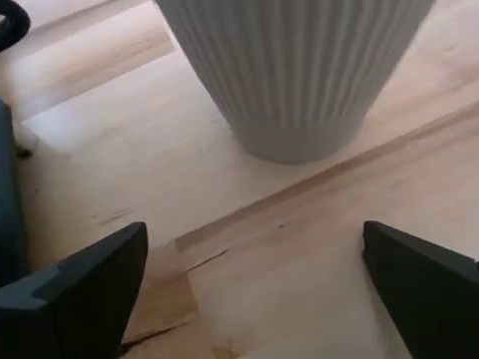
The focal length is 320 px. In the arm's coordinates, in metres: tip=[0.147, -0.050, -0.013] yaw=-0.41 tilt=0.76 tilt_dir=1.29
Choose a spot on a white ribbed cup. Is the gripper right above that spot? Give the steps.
White ribbed cup: pixel (295, 69)
Where the gripper would land: (260, 245)
Error right in the image ≈ 0.011 m
Error up in the image ≈ 0.023 m
Image right, in the arm's axes = (cos(yaw), sin(yaw)) = (cos(-0.41), sin(-0.41)) = (0.917, -0.399)
Image up, in the arm's axes = (-sin(yaw), cos(yaw)) = (0.399, 0.917)
Move = error right * image right + error up * image up = 0.011 * (0.917, -0.399) + 0.023 * (0.399, 0.917) = (0.019, 0.017) m
Goal = tip + move = (0.147, -0.050) + (0.019, 0.017) = (0.166, -0.033) m
Length of the move = sqrt(0.019^2 + 0.017^2) = 0.025 m
Lined up (within 0.02 m)? 0.025 >= 0.02, so no
